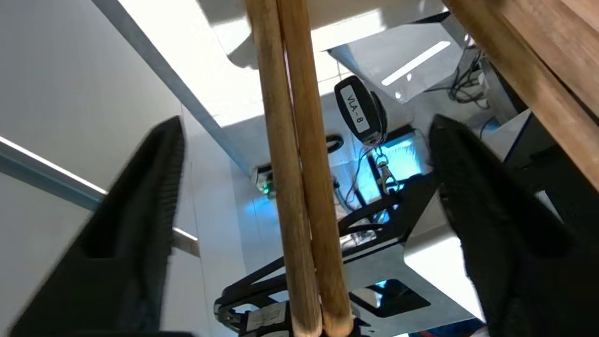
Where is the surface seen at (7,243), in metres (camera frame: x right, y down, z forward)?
(-0.262, 0.068, 0.354)

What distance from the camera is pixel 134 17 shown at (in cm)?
79.7

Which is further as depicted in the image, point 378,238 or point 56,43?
point 56,43

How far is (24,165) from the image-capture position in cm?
40.2

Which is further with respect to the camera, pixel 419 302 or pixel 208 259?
pixel 208 259

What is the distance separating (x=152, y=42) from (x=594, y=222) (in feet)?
2.786

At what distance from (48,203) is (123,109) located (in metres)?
0.269

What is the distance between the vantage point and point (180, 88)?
0.977 m

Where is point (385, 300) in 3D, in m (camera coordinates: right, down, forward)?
(0.074, 0.115, 0.371)

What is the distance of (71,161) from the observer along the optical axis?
0.475m

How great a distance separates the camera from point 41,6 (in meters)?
0.512

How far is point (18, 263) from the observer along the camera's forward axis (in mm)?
359

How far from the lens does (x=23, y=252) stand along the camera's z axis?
14.50 inches

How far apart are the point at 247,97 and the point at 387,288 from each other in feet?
2.793

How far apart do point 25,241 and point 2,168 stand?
0.073 metres

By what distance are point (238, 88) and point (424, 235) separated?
869mm

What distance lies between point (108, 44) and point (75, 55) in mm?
124

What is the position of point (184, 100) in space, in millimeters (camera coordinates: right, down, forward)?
(-284, -166, 991)

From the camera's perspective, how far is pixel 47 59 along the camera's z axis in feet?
1.604

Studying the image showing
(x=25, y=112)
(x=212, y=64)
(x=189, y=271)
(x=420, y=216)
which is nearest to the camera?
(x=420, y=216)

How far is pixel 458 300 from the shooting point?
0.335 m

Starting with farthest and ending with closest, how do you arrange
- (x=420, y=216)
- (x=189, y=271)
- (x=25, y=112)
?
(x=189, y=271) → (x=25, y=112) → (x=420, y=216)

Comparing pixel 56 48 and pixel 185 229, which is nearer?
pixel 56 48
